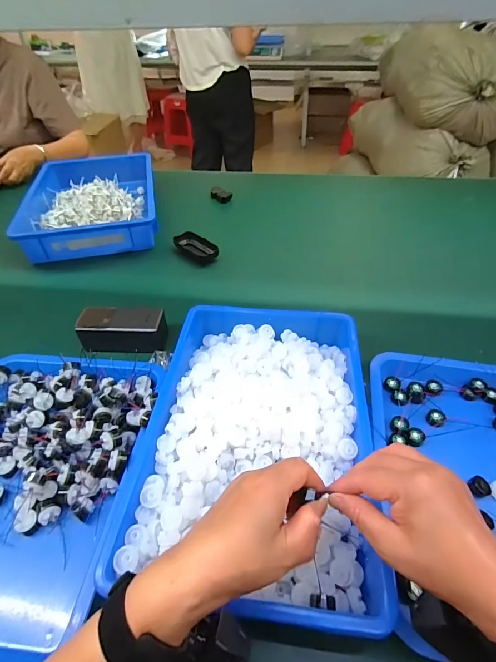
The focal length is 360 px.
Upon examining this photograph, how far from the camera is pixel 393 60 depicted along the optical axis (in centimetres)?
201.0

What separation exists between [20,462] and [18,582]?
12.2 cm

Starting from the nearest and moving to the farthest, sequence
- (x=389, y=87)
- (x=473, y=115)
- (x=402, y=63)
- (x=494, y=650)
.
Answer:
(x=494, y=650), (x=473, y=115), (x=402, y=63), (x=389, y=87)

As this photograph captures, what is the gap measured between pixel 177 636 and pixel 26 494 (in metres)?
0.247

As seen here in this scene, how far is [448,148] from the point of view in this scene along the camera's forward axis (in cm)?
173.0

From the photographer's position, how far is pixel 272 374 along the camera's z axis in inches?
18.80

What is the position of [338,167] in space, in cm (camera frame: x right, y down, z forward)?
(63.1, -114.4, 248.6)

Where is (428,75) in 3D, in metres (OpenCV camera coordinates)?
(0.835, -1.180, 1.648)

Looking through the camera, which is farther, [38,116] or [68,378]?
[38,116]

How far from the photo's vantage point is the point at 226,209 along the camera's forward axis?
964mm

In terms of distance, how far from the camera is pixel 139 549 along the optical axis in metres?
0.316

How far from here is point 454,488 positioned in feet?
0.793

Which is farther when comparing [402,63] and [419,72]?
[402,63]

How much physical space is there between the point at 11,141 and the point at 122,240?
0.847m

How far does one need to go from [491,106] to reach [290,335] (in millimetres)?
1755

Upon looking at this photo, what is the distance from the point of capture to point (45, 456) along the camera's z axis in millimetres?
408

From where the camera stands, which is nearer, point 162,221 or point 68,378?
point 68,378

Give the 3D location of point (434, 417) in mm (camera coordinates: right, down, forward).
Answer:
(238, 110, 455)

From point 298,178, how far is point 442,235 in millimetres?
431

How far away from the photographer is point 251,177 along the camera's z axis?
1.115 m

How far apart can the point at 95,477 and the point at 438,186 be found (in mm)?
1077

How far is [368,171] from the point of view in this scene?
231.3 cm

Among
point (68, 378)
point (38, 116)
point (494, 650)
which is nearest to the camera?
point (494, 650)
